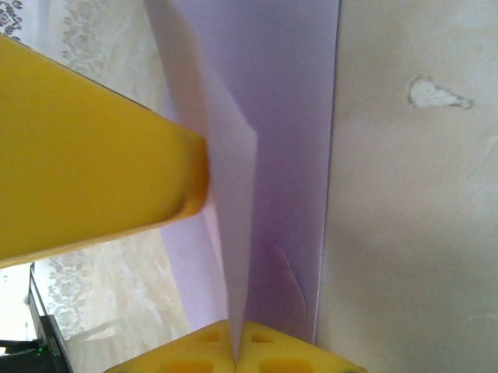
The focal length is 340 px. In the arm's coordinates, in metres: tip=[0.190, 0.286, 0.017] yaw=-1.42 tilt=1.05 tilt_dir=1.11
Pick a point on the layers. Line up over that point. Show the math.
Layers: at (277, 129)
Spot straight below the gripper: (268, 331)
Offset right in the picture ≈ 0.006 m
Offset up in the picture ≈ 0.059 m
Picture right, in the arm's axes = (cos(yaw), sin(yaw)) = (cos(-1.42), sin(-1.42)) = (0.150, -0.989)
Picture up, in the arm's axes = (-sin(yaw), cos(yaw)) = (0.989, 0.150)
Move = offset right × picture right + offset up × picture up = 0.006 × (0.150, -0.989) + 0.059 × (0.989, 0.150) = (0.059, 0.003) m
Target = tip + move = (0.190, 0.286) + (0.059, 0.003) = (0.249, 0.289) m
Distance to move = √(0.059² + 0.003²) = 0.059 m
Lined up before the move (within 0.02 m)? 0.059 ≥ 0.02, so no
